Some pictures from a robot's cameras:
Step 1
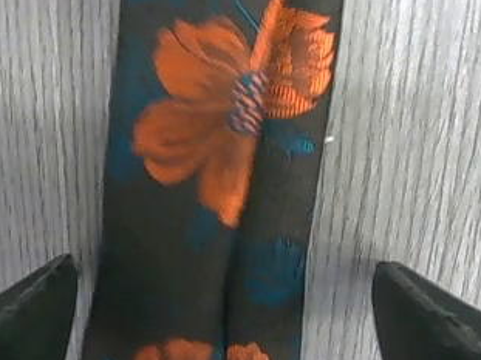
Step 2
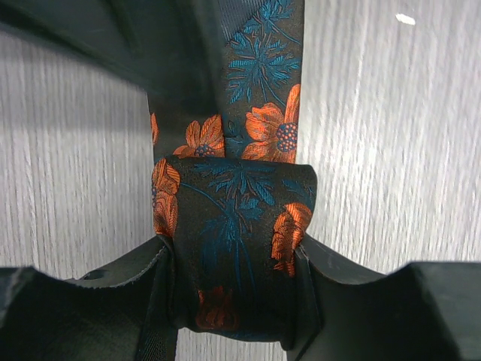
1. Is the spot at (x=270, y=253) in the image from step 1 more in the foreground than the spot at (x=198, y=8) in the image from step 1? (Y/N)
N
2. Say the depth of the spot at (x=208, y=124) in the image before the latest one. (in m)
0.124 m
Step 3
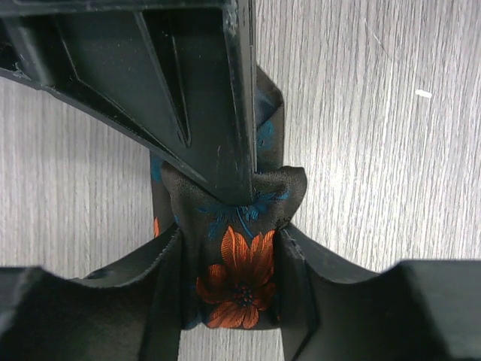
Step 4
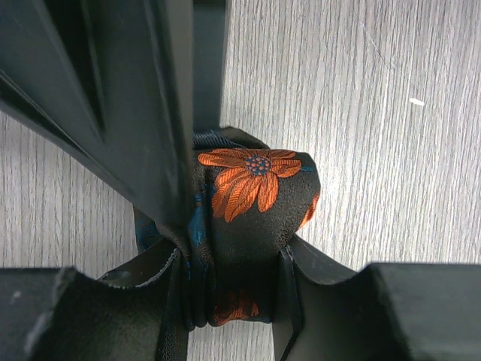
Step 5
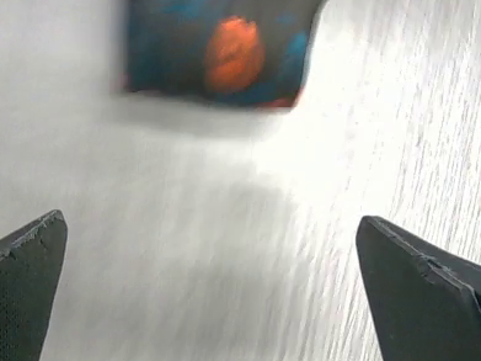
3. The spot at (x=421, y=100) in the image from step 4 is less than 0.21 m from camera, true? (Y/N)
Y
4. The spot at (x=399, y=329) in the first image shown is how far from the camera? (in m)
0.126 m
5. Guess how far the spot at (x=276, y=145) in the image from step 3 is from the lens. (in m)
0.144 m
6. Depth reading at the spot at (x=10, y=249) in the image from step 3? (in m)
0.178 m
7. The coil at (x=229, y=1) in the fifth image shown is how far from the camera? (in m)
0.150 m
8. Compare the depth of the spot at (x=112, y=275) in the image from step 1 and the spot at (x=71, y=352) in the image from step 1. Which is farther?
The spot at (x=71, y=352) in the image from step 1
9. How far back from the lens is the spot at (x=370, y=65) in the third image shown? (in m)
0.160 m
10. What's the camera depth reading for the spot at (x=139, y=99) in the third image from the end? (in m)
0.095 m
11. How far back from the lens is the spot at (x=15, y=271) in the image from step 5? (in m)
0.112 m
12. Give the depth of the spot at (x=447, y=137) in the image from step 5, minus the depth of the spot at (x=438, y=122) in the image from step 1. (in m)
0.080 m
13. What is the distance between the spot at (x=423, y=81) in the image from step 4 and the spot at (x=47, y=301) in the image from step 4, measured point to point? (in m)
0.190 m
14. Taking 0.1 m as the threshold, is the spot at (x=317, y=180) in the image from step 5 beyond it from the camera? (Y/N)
Y
